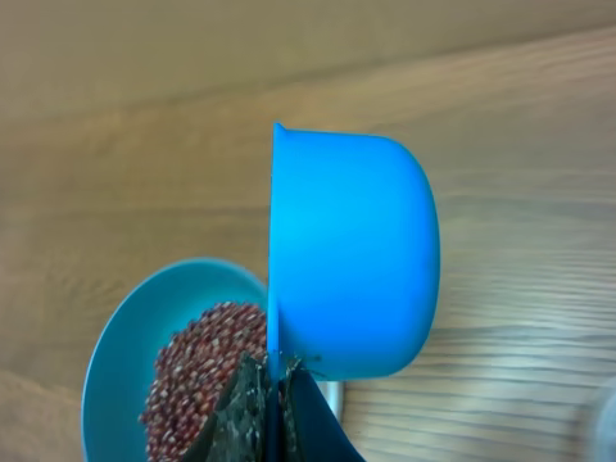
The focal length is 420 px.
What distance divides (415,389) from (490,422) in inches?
2.00

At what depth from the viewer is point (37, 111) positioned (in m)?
0.631

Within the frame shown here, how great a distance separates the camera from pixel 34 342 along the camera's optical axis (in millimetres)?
467

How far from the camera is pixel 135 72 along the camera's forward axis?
50.7cm

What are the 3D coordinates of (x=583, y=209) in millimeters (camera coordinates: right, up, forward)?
(197, 15, 309)

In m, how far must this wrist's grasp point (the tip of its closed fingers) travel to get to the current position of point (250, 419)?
0.031

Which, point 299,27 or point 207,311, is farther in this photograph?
point 299,27

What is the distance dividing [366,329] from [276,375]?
0.113 feet

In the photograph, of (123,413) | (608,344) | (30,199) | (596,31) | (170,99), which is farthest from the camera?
(30,199)

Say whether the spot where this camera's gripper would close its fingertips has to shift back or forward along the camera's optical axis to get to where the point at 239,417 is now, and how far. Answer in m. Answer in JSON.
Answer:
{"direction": "back", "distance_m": 0.030}

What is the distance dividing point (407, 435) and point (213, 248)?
24.2 centimetres

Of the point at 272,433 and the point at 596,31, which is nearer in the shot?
the point at 272,433

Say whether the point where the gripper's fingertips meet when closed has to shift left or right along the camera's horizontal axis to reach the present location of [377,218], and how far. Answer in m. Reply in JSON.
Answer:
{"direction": "right", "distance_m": 0.024}

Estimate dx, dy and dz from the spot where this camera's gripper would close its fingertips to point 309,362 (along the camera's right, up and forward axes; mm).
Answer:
(6, -2, 21)

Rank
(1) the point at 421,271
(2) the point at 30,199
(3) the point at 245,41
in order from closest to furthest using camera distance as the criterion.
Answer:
1. (1) the point at 421,271
2. (3) the point at 245,41
3. (2) the point at 30,199

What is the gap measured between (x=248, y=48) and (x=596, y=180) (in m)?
0.342

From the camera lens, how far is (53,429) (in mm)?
409

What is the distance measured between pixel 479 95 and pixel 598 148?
0.102 metres

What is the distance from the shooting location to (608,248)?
0.963 ft

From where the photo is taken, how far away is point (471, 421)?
0.284 metres

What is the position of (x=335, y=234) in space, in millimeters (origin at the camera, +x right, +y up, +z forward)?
(7, -1, 107)

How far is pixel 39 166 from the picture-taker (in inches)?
23.83

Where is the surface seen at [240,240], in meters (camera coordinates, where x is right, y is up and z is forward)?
(-0.068, -0.010, 0.411)

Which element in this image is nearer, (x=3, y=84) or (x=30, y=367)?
(x=30, y=367)

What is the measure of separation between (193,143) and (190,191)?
69 mm

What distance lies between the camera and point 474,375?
0.962 ft

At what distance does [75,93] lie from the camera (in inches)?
22.44
